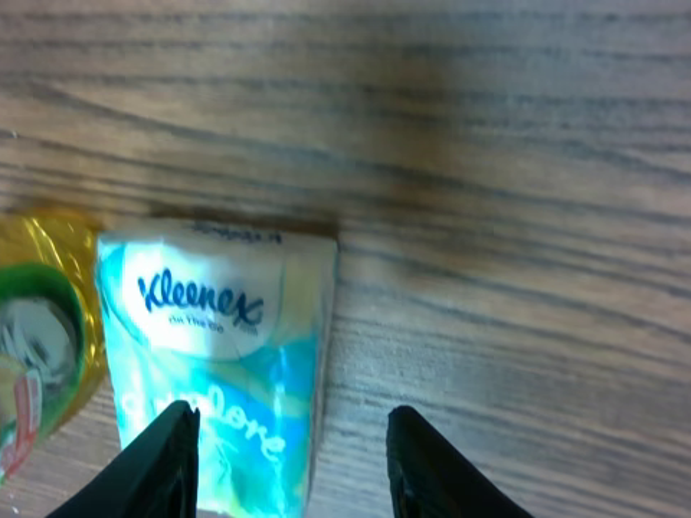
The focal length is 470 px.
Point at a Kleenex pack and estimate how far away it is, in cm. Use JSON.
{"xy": [215, 289], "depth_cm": 10.0}
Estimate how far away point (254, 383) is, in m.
0.105
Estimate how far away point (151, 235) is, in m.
0.106
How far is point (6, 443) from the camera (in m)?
0.099
